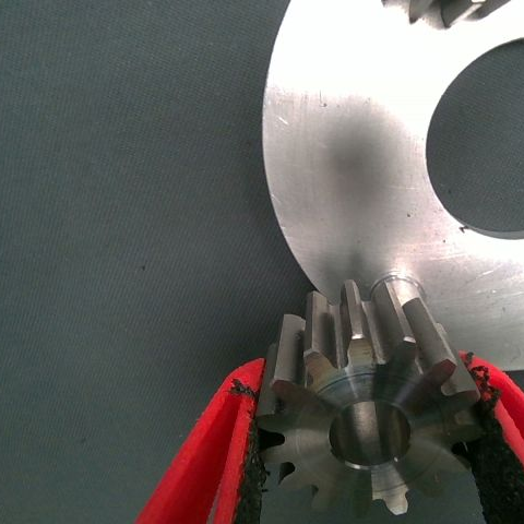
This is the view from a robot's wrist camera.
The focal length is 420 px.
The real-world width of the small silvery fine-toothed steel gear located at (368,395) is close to 40 mm.
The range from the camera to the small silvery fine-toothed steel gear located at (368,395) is 76 mm.
